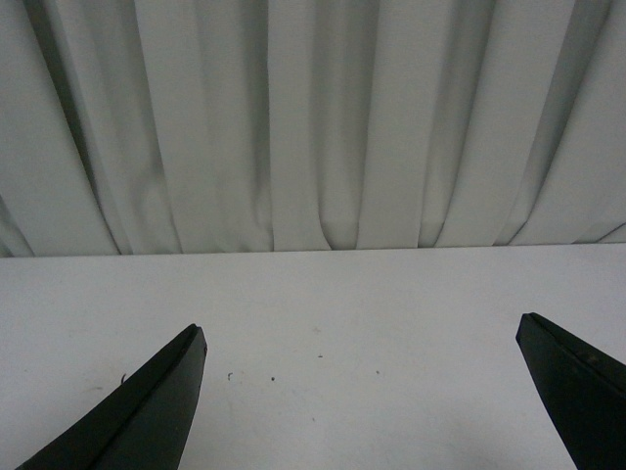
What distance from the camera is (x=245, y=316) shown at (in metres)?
0.489

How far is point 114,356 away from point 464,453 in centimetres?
37.0

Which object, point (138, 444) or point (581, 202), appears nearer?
point (138, 444)

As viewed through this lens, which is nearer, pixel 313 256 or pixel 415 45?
pixel 415 45

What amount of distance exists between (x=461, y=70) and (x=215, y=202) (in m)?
0.359

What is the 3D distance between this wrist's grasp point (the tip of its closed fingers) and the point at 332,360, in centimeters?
34.5

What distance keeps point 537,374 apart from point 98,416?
9.5 centimetres

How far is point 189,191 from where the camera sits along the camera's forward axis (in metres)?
0.531

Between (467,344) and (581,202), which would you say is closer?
(467,344)

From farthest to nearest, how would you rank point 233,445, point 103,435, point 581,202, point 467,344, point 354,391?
point 581,202 → point 467,344 → point 354,391 → point 233,445 → point 103,435

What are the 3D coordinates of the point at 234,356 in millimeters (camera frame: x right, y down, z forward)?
(-88, 130, 433)

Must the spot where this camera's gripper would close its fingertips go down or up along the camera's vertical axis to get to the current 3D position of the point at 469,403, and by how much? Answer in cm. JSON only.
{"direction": "down", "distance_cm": 13.8}

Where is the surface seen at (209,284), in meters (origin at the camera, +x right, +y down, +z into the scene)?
(-0.145, 0.063, 0.547)

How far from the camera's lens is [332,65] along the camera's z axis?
456mm

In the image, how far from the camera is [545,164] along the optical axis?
21.03 inches

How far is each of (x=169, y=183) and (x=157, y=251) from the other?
0.453 ft

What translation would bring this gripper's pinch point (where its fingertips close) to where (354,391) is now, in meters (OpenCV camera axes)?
(0.034, 0.130, 0.292)

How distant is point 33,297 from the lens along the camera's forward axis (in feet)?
1.710

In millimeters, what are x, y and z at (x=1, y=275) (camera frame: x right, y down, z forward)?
(-455, 52, 563)

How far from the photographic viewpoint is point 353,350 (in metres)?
0.441

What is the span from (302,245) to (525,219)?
0.343m

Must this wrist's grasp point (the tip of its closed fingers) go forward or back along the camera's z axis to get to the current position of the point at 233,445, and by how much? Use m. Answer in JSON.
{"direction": "forward", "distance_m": 0.242}

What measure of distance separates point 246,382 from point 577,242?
0.574 metres

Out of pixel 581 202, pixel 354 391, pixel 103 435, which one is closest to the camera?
pixel 103 435

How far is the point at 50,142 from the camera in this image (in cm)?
48.7

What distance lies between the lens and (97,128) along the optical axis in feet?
1.542

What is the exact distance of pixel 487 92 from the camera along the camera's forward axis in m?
0.458
